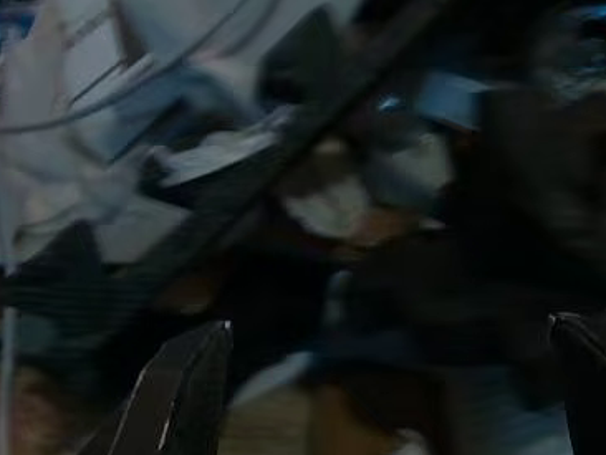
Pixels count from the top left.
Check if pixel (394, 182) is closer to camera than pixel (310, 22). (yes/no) no
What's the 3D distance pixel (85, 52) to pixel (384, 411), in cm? 18.6 centimeters
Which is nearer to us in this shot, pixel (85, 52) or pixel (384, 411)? pixel (384, 411)
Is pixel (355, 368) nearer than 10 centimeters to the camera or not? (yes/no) no
